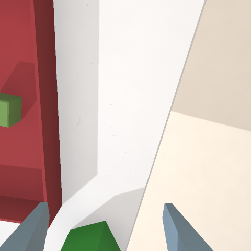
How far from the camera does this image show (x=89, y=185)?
30.8 cm

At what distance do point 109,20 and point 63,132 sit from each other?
0.138 m

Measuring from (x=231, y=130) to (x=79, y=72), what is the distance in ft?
2.627

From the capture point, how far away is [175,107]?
3.019ft

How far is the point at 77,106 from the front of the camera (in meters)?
0.276

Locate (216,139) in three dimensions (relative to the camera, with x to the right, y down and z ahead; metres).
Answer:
(0.345, 0.055, 0.942)

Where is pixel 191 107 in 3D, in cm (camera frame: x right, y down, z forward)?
(24.4, -6.7, 91.4)

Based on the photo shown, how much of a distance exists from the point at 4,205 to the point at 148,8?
296 millimetres

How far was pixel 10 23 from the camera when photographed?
25.2 centimetres

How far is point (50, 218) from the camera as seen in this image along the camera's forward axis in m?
0.283

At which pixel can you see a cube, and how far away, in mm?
(3, 109), 252 mm

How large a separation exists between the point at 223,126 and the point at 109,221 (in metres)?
0.725

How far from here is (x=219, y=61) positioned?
2.805ft

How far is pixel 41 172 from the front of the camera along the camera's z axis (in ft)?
1.006

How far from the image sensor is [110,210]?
316 millimetres
